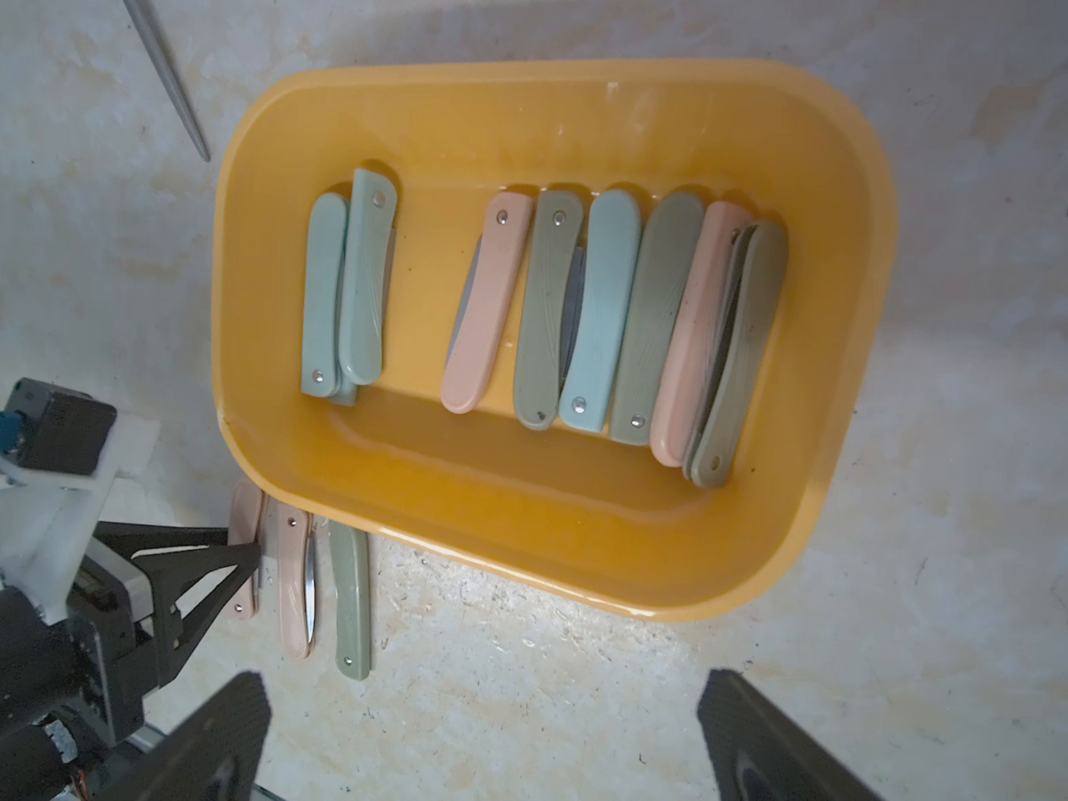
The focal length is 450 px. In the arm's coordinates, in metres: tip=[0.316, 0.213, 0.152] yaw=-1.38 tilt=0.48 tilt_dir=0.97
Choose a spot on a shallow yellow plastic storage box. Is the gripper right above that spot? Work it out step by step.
Shallow yellow plastic storage box: at (557, 507)
Where the gripper would land: (585, 492)
Gap right in the picture ≈ -0.013 m
Gap up in the picture ≈ -0.007 m
Picture right, in the arm's axes = (cos(yaw), sin(yaw)) = (cos(-1.38), sin(-1.38)) = (0.190, -0.982)
Picture up, in the arm's axes = (-sin(yaw), cos(yaw)) = (0.982, 0.190)
Move = gap right × picture right + gap up × picture up = -0.013 × (0.190, -0.982) + (-0.007) × (0.982, 0.190) = (-0.009, 0.011) m
Goal = tip + move = (0.316, 0.213) + (-0.009, 0.011) = (0.307, 0.224) m
Length of the move = √((-0.009)² + 0.011²) = 0.014 m
Lined up (within 0.02 m)? 0.014 < 0.02, so yes
